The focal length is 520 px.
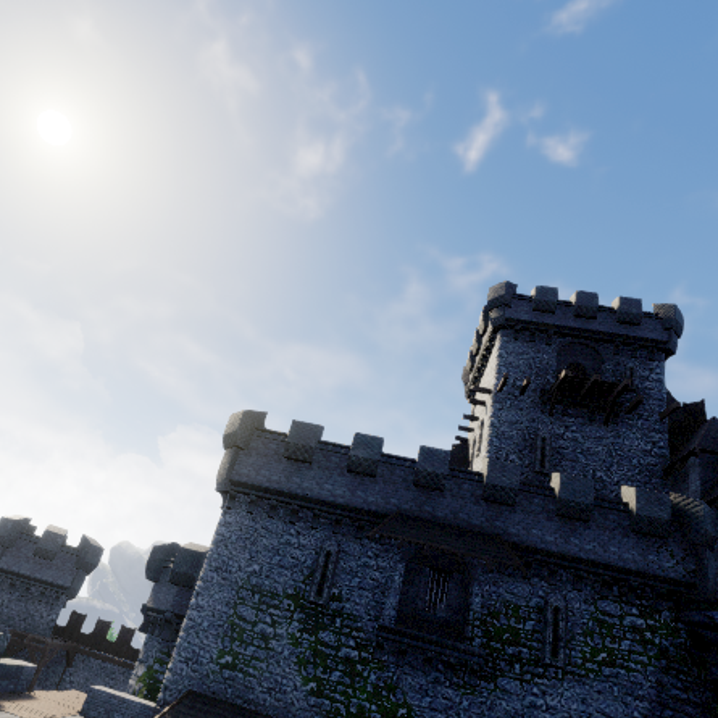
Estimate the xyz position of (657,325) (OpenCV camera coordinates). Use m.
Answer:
(18.42, -1.80, 34.14)

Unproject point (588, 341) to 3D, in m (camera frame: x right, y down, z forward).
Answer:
(14.25, -0.82, 34.02)

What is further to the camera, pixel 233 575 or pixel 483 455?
pixel 483 455

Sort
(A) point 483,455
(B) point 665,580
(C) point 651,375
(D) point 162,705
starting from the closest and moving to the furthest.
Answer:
1. (D) point 162,705
2. (B) point 665,580
3. (A) point 483,455
4. (C) point 651,375

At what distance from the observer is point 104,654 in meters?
32.0

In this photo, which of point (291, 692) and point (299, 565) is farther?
point (299, 565)

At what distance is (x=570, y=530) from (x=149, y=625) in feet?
71.2

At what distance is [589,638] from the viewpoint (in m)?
19.8

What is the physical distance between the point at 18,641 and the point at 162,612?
1298 centimetres

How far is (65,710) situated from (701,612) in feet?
80.8

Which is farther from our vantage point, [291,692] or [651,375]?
[651,375]

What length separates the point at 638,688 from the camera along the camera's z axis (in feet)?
62.0

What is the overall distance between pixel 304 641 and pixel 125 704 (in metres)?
7.30

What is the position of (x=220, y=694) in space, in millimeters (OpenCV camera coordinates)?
(-5413, 13116, 18535)

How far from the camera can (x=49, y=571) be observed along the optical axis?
3243cm

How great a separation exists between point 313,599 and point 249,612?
2737mm

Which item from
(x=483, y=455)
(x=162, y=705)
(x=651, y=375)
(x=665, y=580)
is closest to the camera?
(x=162, y=705)

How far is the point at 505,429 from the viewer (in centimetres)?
3077

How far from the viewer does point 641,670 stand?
1922 cm

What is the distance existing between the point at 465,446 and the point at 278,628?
21.9m

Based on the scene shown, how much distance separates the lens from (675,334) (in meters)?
33.9

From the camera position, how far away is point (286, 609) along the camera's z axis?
66.5 ft

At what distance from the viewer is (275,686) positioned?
18.7m
